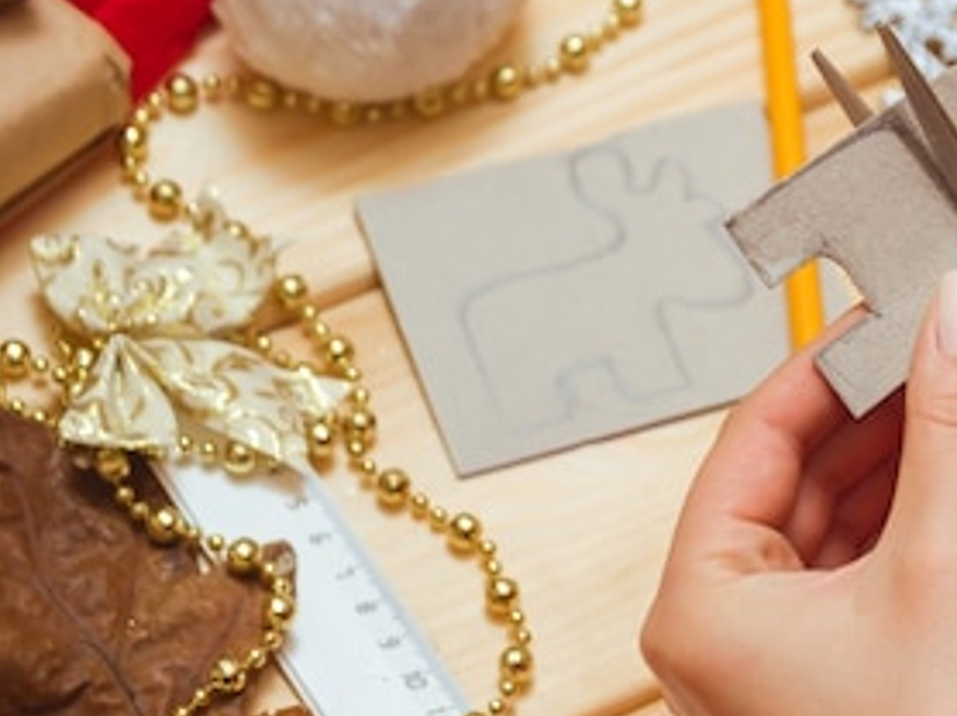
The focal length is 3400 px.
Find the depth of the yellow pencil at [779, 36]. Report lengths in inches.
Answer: around 31 inches
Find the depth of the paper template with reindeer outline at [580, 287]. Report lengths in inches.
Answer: around 30 inches
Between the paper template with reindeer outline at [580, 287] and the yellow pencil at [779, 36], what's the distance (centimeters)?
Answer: around 8 centimeters
